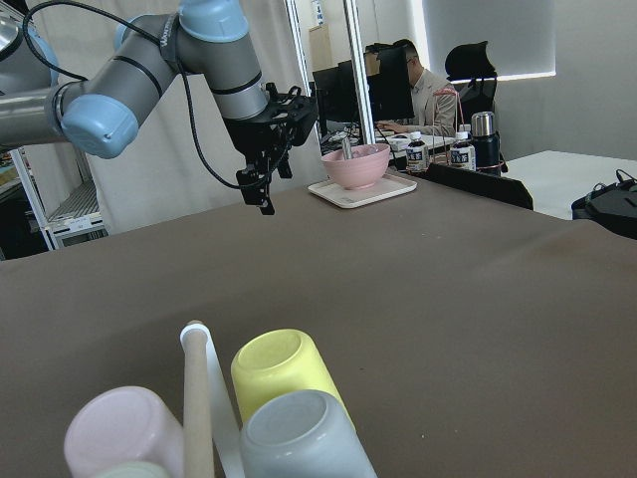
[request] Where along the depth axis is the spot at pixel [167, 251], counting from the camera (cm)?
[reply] ~109.0 centimeters
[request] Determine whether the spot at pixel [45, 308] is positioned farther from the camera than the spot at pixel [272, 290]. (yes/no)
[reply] Yes
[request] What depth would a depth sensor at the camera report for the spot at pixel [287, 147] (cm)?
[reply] ~63.1 centimeters
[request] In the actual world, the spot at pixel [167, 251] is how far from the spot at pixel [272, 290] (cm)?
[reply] ~42.4 centimeters
